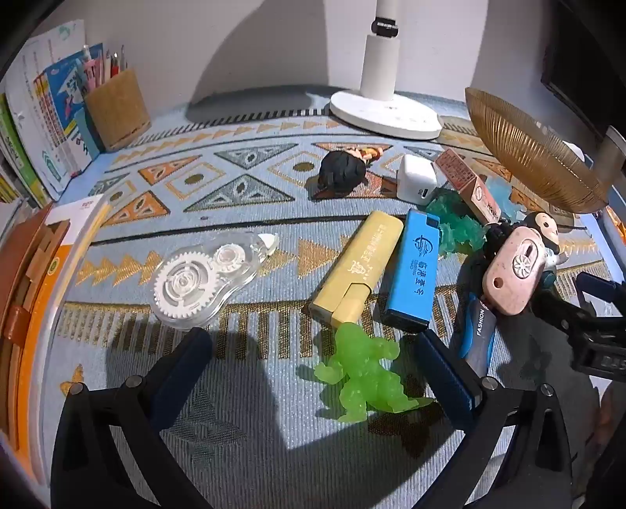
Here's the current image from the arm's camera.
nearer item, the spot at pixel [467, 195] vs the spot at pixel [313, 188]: spot at pixel [467, 195]
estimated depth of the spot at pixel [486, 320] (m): 0.103
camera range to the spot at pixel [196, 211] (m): 0.164
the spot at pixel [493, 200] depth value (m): 0.136
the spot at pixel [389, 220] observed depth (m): 0.142
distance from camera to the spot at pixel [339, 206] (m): 0.165
